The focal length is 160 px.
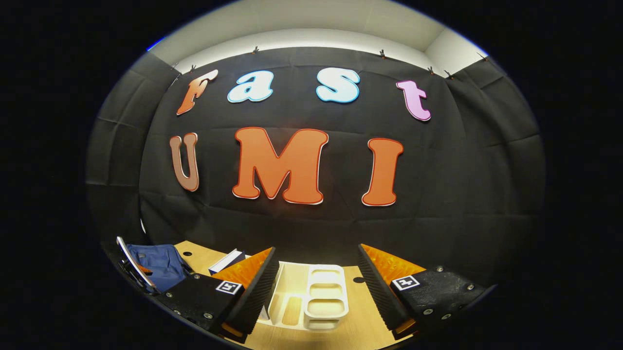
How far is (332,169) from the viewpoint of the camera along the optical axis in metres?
0.593

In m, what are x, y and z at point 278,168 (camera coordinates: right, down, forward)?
(-0.130, -0.047, 0.592)

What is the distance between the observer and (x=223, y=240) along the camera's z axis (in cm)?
65.1

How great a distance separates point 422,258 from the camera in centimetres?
62.3

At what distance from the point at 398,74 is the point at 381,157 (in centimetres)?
62.8

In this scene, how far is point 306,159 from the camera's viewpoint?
58.7 centimetres

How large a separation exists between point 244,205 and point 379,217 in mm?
592

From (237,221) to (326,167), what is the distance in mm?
484

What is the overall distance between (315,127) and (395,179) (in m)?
0.419

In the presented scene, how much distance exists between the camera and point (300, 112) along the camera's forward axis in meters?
0.582

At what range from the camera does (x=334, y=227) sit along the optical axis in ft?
2.035

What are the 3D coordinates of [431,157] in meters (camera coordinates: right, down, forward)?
(0.581, -0.118, 0.582)

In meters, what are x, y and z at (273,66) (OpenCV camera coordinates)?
(-0.200, -0.667, 0.586)

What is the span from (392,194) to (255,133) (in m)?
0.642

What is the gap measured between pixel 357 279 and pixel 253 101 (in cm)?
100.1

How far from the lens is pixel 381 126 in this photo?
0.580 meters

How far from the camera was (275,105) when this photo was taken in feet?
1.908

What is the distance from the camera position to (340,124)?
58.2 centimetres
